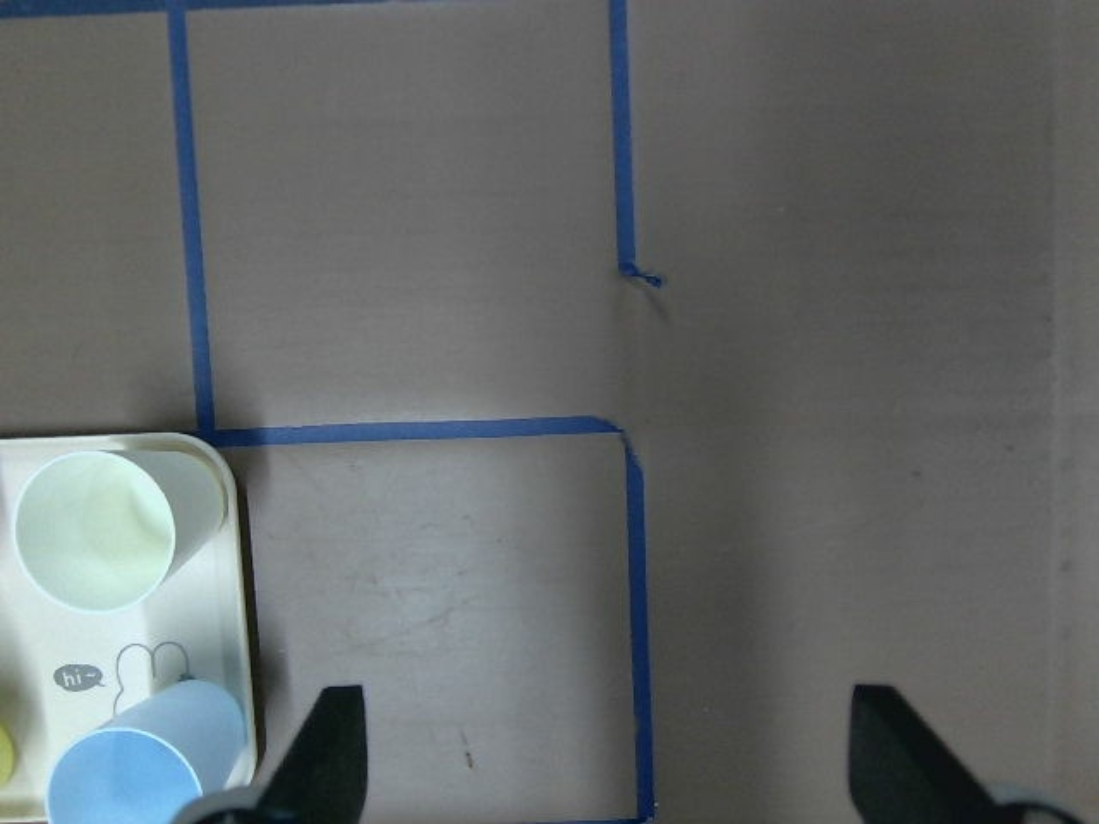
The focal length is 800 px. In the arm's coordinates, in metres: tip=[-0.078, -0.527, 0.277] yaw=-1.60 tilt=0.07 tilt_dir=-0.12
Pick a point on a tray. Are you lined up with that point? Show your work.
Tray: at (74, 668)
Going straight down, the gripper lands at: (577, 493)
Error right in the image ≈ -0.296 m
Error up in the image ≈ -0.097 m
Image right, in the arm's axes = (cos(yaw), sin(yaw)) = (cos(-1.60), sin(-1.60)) = (-0.029, -1.000)
Image up, in the arm's axes = (-sin(yaw), cos(yaw)) = (1.000, -0.029)
Move = error right × image right + error up × image up = -0.296 × (-0.029, -1.000) + (-0.097) × (1.000, -0.029) = (-0.088, 0.299) m
Goal = tip + move = (-0.078, -0.527) + (-0.088, 0.299) = (-0.166, -0.228) m
Length of the move = √((-0.088)² + 0.299²) = 0.312 m
Lined up (within 0.02 m)? 0.312 ≥ 0.02, so no
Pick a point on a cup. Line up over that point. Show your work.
Cup: at (109, 522)
Going straight down, the gripper lands at: (577, 493)
Error right in the image ≈ -0.267 m
Error up in the image ≈ -0.010 m
Image right, in the arm's axes = (cos(yaw), sin(yaw)) = (cos(-1.60), sin(-1.60)) = (-0.029, -1.000)
Image up, in the arm's axes = (-sin(yaw), cos(yaw)) = (1.000, -0.029)
Move = error right × image right + error up × image up = -0.267 × (-0.029, -1.000) + (-0.010) × (1.000, -0.029) = (-0.002, 0.267) m
Goal = tip + move = (-0.078, -0.527) + (-0.002, 0.267) = (-0.080, -0.260) m
Length of the move = √((-0.002)² + 0.267²) = 0.267 m
Lined up before the move (within 0.02 m)? 0.267 ≥ 0.02, so no
